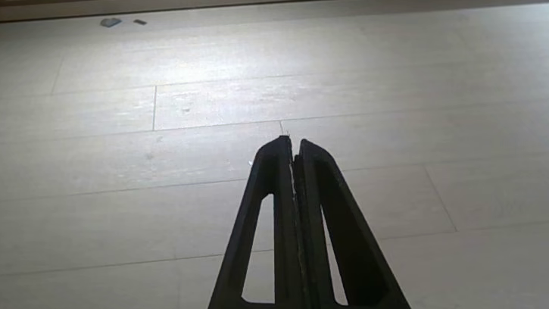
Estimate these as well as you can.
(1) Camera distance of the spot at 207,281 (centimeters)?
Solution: 86.9
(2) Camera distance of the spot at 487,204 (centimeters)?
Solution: 101.6
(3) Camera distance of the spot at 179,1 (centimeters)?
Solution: 161.4
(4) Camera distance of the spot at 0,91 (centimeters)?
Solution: 129.0
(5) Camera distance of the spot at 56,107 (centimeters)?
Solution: 124.2
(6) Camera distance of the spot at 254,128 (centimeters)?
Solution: 118.8
